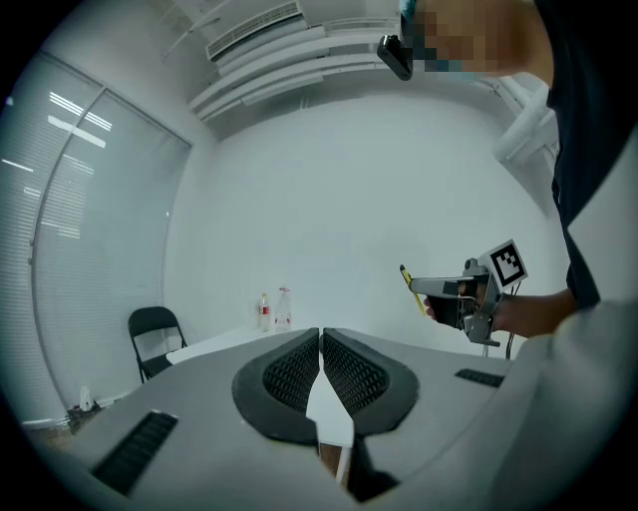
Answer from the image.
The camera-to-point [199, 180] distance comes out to one hundred thirty centimetres.
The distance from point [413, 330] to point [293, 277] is seventy-seven centimetres.
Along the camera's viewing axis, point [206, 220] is one hundred twenty-five centimetres out.
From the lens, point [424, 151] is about eighty centimetres away.
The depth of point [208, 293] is one hundred twelve centimetres.
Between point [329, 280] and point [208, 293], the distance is one hundred seven centimetres.
